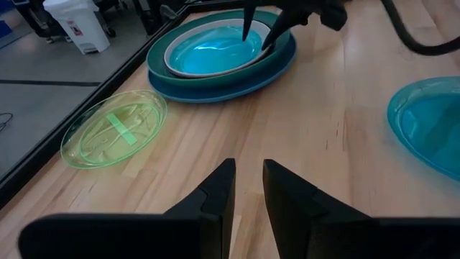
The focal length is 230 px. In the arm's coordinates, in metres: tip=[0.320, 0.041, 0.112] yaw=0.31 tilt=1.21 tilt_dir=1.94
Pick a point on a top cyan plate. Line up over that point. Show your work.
Top cyan plate: at (251, 52)
Going straight down, the gripper lands: below the picture
Offset right in the picture ~ 0.011 m
Offset up in the picture ~ 0.297 m
Picture right, in the arm's axes = (cos(yaw), sin(yaw)) = (cos(0.31), sin(0.31)) = (0.952, 0.305)
Picture up, in the arm's axes = (-sin(yaw), cos(yaw)) = (-0.305, 0.952)
Move = offset right * picture right + offset up * picture up = 0.011 * (0.952, 0.305) + 0.297 * (-0.305, 0.952) = (-0.080, 0.286) m
Goal = tip + move = (0.320, 0.041) + (-0.080, 0.286) = (0.240, 0.327) m
Length of the move = sqrt((-0.080)**2 + 0.286**2) = 0.297 m
Lined up already (within 0.02 m)? 0.297 >= 0.02, so no
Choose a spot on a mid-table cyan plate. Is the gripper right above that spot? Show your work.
Mid-table cyan plate: at (431, 123)
Going straight down, the gripper lands: below the picture
Offset right in the picture ~ 0.189 m
Offset up in the picture ~ 0.122 m
Picture right, in the arm's axes = (cos(yaw), sin(yaw)) = (cos(0.31), sin(0.31)) = (0.952, 0.305)
Picture up, in the arm's axes = (-sin(yaw), cos(yaw)) = (-0.305, 0.952)
Move = offset right * picture right + offset up * picture up = 0.189 * (0.952, 0.305) + 0.122 * (-0.305, 0.952) = (0.143, 0.174) m
Goal = tip + move = (0.320, 0.041) + (0.143, 0.174) = (0.463, 0.215) m
Length of the move = sqrt(0.143**2 + 0.174**2) = 0.225 m
Lined up (within 0.02 m)? 0.225 >= 0.02, so no
